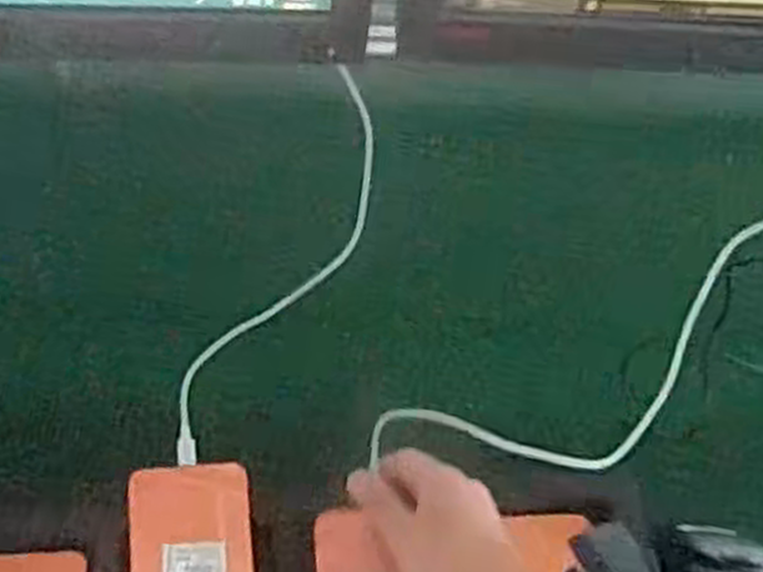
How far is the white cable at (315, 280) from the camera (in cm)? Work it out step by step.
Edges: (363, 95), (179, 466)
Real span ≈ 27.0 cm
Apparent span = √((363 - 179)² + (466 - 95)²) = 414 px
Focal length ≈ 990 px
Depth = focal length · real span / apparent span = 990 · 27.0 / 414 = 64.6 cm
